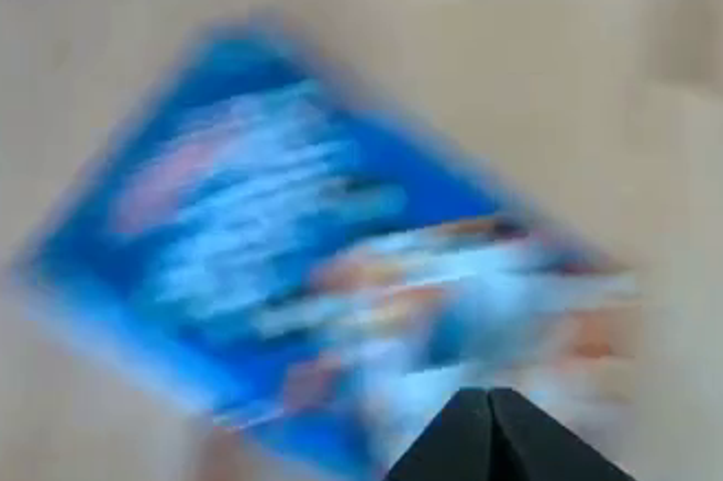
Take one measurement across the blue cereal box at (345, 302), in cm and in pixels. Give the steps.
Actual size ≈ 10.1 cm
Opposite edges: (252, 438), (449, 152)
Size in the image = √((449 − 252)² + (438 − 152)²) = 347 px
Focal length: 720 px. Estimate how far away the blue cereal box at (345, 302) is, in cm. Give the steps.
Depth = focal length × actual size / size in the image = 720 × 10.1 / 347 = 21.0 cm
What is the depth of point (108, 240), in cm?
17.7
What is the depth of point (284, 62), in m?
0.20
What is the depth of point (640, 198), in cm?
23.9
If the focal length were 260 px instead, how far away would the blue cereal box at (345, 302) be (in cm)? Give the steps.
Depth = focal length × actual size / size in the image = 260 × 10.1 / 347 = 7.6 cm
